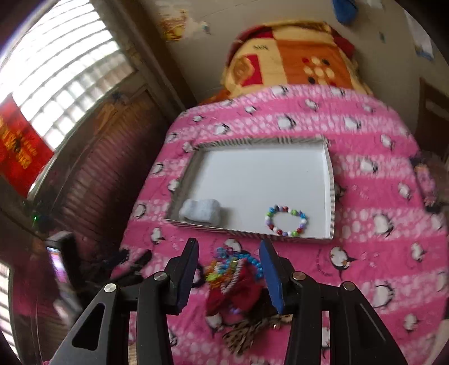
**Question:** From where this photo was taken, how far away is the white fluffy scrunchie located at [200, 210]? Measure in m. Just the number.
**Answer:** 0.33

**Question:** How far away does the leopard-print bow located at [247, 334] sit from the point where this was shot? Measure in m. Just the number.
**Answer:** 0.20

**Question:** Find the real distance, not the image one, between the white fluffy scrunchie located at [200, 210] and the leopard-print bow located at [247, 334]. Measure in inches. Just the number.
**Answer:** 9

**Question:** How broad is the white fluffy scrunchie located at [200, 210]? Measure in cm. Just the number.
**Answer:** 5

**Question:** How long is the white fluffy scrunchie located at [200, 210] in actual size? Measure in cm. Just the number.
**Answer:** 8

